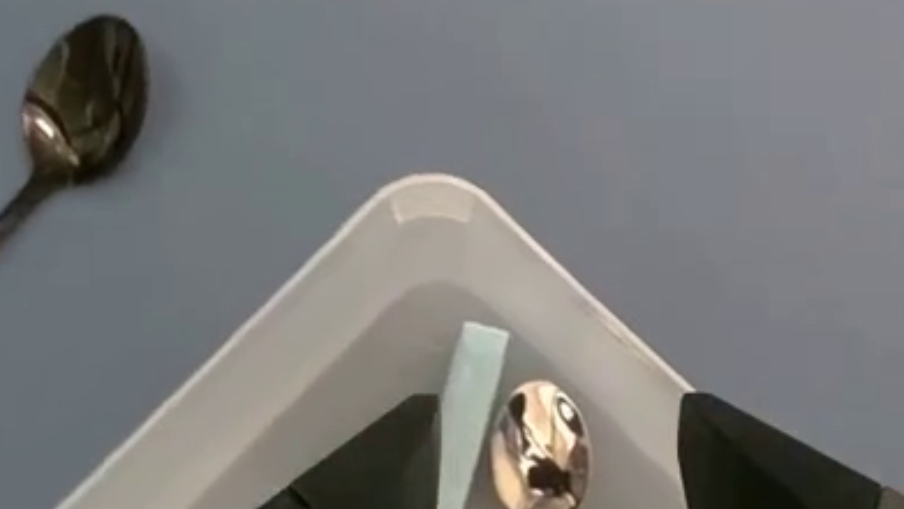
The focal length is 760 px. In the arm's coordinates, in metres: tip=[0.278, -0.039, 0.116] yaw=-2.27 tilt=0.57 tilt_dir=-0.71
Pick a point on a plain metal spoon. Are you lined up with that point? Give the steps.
Plain metal spoon: pixel (539, 438)
Going straight down, the gripper lands at: (543, 454)
Offset right in the image ≈ -0.001 m
Offset up in the image ≈ 0.004 m
Image right, in the arm's axes = (cos(yaw), sin(yaw)) = (cos(-2.27), sin(-2.27)) = (-0.644, -0.765)
Image up, in the arm's axes = (-sin(yaw), cos(yaw)) = (0.765, -0.644)
Move = offset right × image right + offset up × image up = -0.001 × (-0.644, -0.765) + 0.004 × (0.765, -0.644) = (0.004, -0.002) m
Target = tip + move = (0.278, -0.039) + (0.004, -0.002) = (0.282, -0.041) m
Length of the move = √(0.004² + (-0.002)²) = 0.004 m
Lined up (within 0.02 m)? 0.004 < 0.02, so yes
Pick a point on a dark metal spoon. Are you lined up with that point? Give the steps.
Dark metal spoon: pixel (86, 89)
Going straight down, the gripper lands at: (543, 454)
Offset right in the image ≈ -0.139 m
Offset up in the image ≈ 0.109 m
Image right, in the arm's axes = (cos(yaw), sin(yaw)) = (cos(-2.27), sin(-2.27)) = (-0.644, -0.765)
Image up, in the arm's axes = (-sin(yaw), cos(yaw)) = (0.765, -0.644)
Move = offset right × image right + offset up × image up = -0.139 × (-0.644, -0.765) + 0.109 × (0.765, -0.644) = (0.173, 0.036) m
Target = tip + move = (0.278, -0.039) + (0.173, 0.036) = (0.451, -0.003) m
Length of the move = √(0.173² + 0.036²) = 0.177 m
Lined up (within 0.02 m)? 0.177 ≥ 0.02, so no
